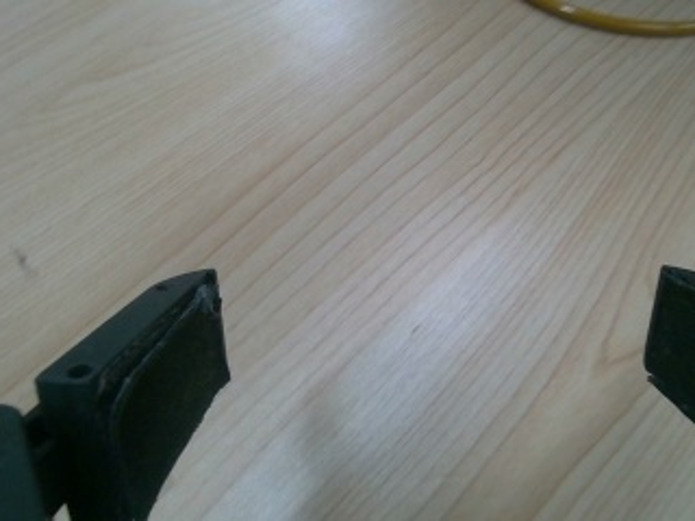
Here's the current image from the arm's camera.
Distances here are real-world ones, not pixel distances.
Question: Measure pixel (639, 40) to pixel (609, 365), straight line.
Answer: 14.3cm.

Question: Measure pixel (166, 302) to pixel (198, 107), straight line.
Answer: 14.9cm.

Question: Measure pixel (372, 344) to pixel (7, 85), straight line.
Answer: 21.1cm.

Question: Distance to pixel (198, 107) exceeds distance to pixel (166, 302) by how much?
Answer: 12.6cm.

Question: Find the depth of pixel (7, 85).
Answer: 22.9cm.

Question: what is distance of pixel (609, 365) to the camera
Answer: 13.6cm.

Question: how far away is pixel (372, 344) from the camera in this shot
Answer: 15.0cm.

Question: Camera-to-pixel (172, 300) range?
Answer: 8.1cm.

